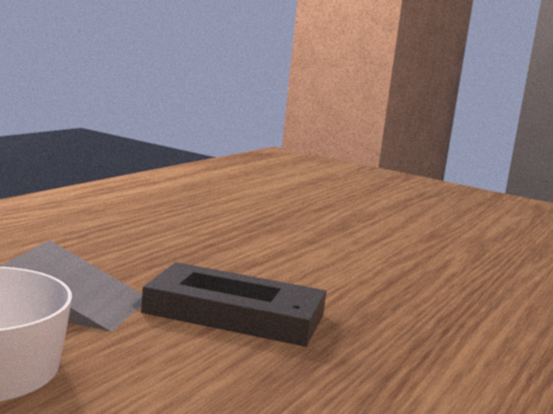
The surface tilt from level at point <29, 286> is 84 degrees.
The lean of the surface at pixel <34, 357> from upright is 8 degrees.
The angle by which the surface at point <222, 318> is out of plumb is 0 degrees.
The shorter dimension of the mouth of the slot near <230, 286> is 1.3 inches.
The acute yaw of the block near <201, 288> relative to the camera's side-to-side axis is 14 degrees.
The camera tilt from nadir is 76 degrees.
